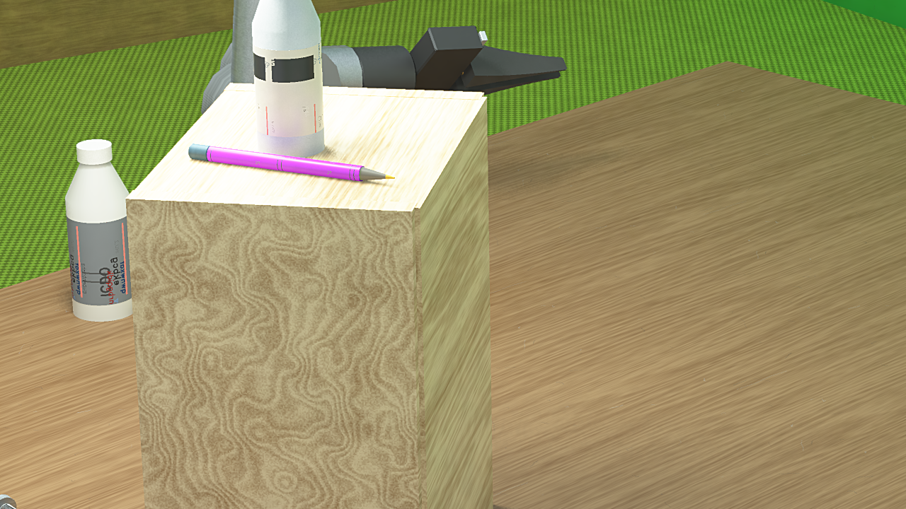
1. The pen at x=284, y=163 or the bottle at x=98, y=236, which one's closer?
the pen
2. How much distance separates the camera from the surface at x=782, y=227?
2.63 m
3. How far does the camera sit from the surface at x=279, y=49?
1.81 m
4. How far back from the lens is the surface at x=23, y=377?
2.32 m
